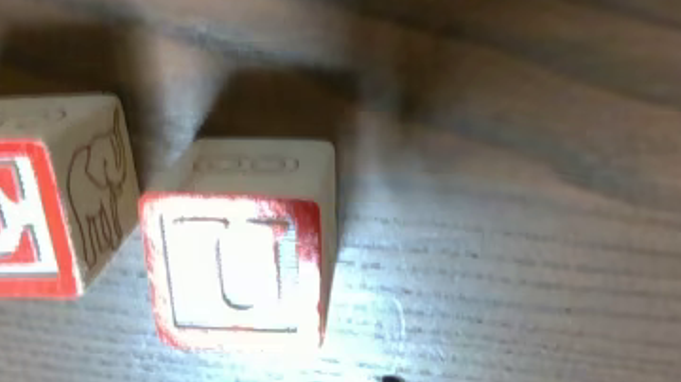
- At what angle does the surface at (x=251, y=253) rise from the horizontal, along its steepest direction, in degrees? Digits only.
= 2
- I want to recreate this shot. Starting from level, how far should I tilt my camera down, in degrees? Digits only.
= 68
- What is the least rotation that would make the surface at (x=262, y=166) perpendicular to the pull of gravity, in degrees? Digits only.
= 89
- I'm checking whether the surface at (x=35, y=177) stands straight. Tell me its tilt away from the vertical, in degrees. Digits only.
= 90
